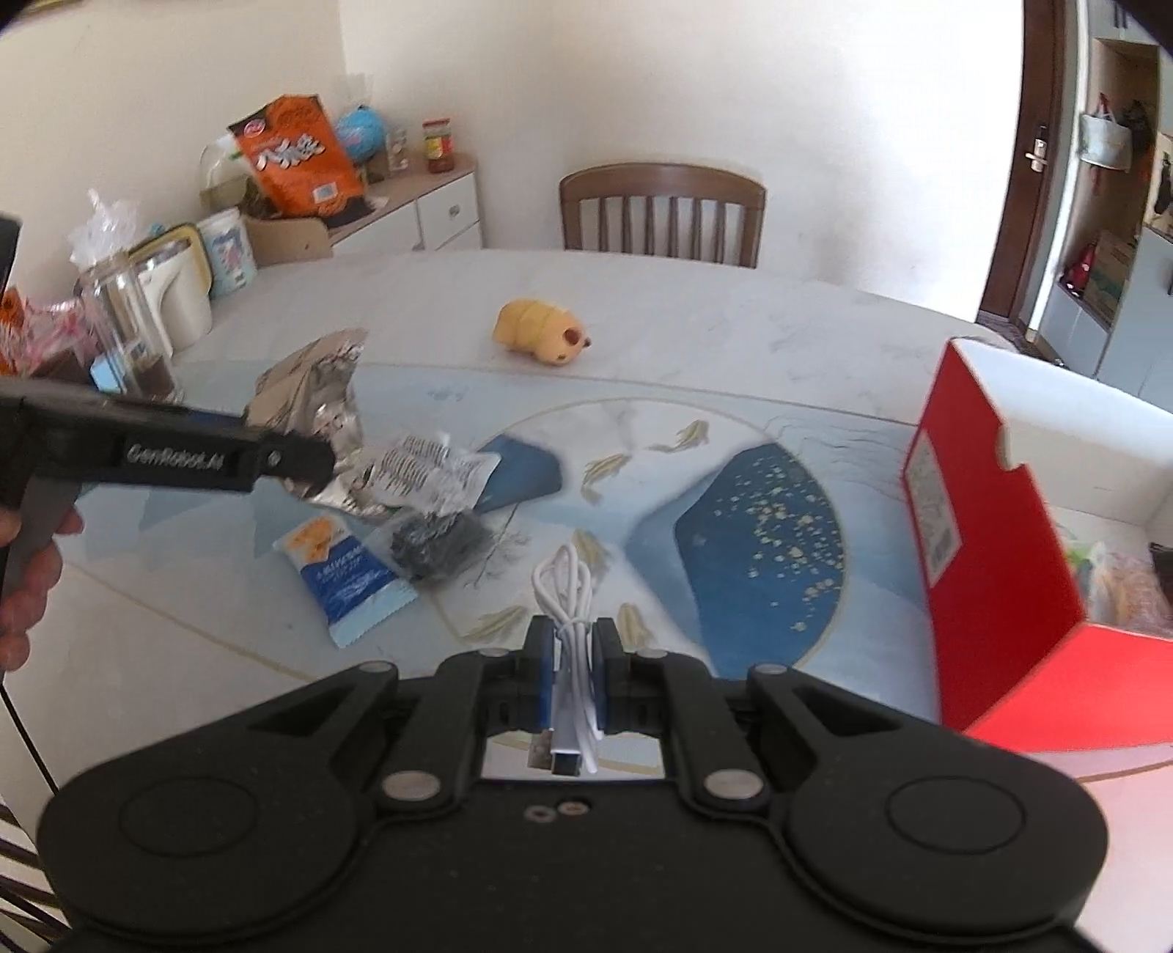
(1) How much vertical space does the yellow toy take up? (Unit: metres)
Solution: ~0.047 m
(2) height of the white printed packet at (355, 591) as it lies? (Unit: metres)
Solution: ~0.016 m
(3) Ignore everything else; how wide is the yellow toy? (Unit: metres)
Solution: ~0.044 m
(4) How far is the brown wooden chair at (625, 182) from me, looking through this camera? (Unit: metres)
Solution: ~1.031 m
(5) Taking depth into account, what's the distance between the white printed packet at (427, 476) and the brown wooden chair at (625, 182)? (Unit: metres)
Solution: ~0.994 m
